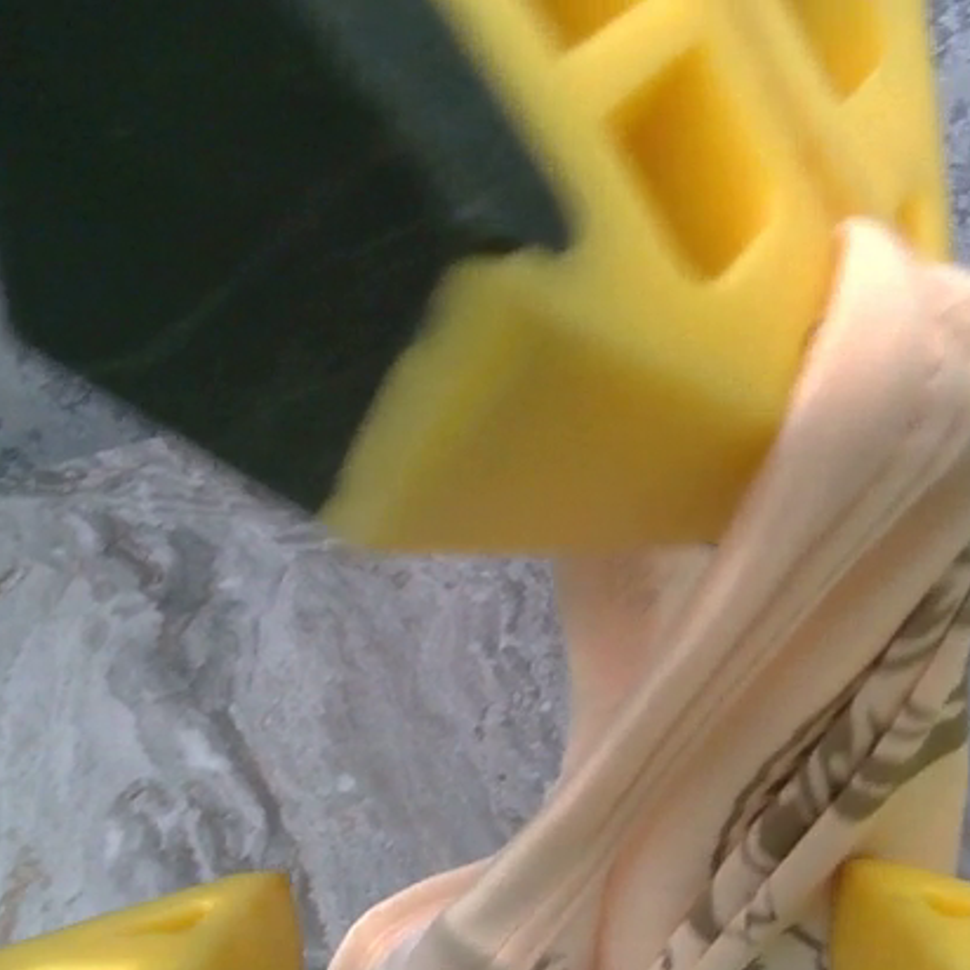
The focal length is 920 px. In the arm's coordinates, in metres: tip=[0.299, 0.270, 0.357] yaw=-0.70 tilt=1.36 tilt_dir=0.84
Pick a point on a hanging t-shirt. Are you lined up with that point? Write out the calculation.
Hanging t-shirt: at (742, 940)
Going straight down, the gripper lands at: (566, 911)
Gap right in the image ≈ 0.016 m
Gap up in the image ≈ -0.005 m
Image right, in the arm's axes = (cos(yaw), sin(yaw)) = (cos(-0.70), sin(-0.70)) = (0.765, -0.644)
Image up, in the arm's axes = (-sin(yaw), cos(yaw)) = (0.644, 0.765)
Move = gap right · image right + gap up · image up = 0.016 · (0.765, -0.644) + (-0.005) · (0.644, 0.765) = (0.009, -0.014) m
New position = tip + move = (0.299, 0.270) + (0.009, -0.014) = (0.308, 0.256) m
Distance to move = √(0.009² + (-0.014)²) = 0.017 m
Lined up (within 0.02 m)? 0.017 < 0.02, so yes
